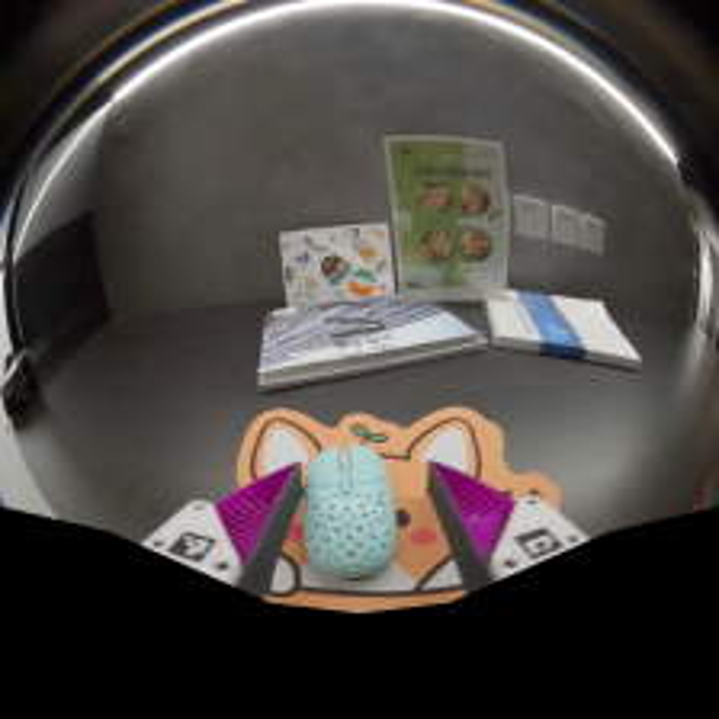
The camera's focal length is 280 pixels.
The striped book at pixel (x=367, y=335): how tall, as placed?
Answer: 0.025 meters
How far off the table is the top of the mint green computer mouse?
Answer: 0.043 meters
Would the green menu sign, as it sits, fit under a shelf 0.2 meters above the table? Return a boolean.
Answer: False
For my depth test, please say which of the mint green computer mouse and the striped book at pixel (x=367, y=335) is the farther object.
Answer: The striped book
